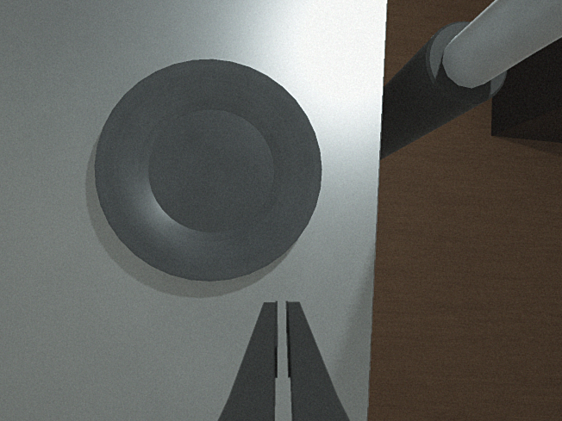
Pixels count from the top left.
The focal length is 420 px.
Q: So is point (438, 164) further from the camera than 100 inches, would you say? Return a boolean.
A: false
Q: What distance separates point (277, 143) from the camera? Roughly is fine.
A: 16 inches
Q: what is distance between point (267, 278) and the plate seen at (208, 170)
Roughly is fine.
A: 5 inches
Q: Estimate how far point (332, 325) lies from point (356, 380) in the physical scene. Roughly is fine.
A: 2 inches
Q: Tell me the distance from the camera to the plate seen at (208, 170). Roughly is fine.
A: 16 inches
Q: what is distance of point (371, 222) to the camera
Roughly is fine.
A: 17 inches
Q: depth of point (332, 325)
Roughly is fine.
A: 16 inches
